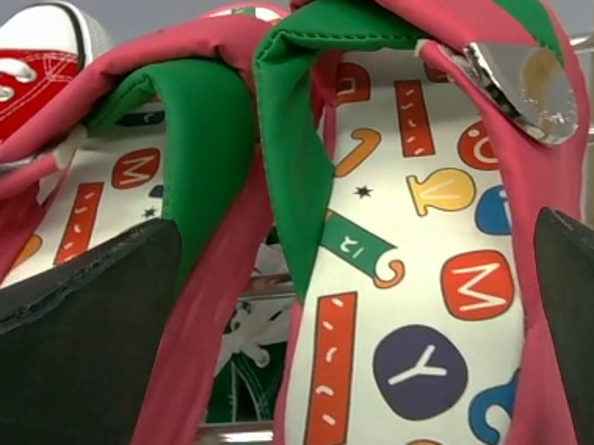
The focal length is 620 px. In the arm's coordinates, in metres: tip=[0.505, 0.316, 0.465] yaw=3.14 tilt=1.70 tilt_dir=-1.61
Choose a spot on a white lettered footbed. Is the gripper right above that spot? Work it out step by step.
White lettered footbed: pixel (409, 343)
Where the gripper would land: (388, 309)
Error right in the image ≈ 0.006 m
Error up in the image ≈ -0.010 m
Image right, in the arm's axes = (cos(yaw), sin(yaw)) = (cos(3.14), sin(3.14)) = (-1.000, 0.002)
Image up, in the arm's axes = (-sin(yaw), cos(yaw)) = (-0.002, -1.000)
Move = error right · image right + error up · image up = 0.006 · (-1.000, 0.002) + (-0.010) · (-0.002, -1.000) = (-0.006, 0.010) m
New position = tip + move = (0.505, 0.316) + (-0.006, 0.010) = (0.499, 0.326) m
Length of the move = √((-0.006)² + 0.010²) = 0.012 m
Lined up (within 0.02 m)? 0.012 < 0.02, so yes
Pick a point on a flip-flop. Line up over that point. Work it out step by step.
Flip-flop: pixel (423, 409)
Where the gripper would land: (388, 309)
Error right in the image ≈ 0.008 m
Error up in the image ≈ -0.028 m
Image right, in the arm's axes = (cos(yaw), sin(yaw)) = (cos(3.14), sin(3.14)) = (-1.000, 0.002)
Image up, in the arm's axes = (-sin(yaw), cos(yaw)) = (-0.002, -1.000)
Move = error right · image right + error up · image up = 0.008 · (-1.000, 0.002) + (-0.028) · (-0.002, -1.000) = (-0.008, 0.028) m
New position = tip + move = (0.505, 0.316) + (-0.008, 0.028) = (0.497, 0.344) m
Length of the move = √((-0.008)² + 0.028²) = 0.029 m
Lined up before moving (within 0.02 m)? 0.029 ≥ 0.02, so no
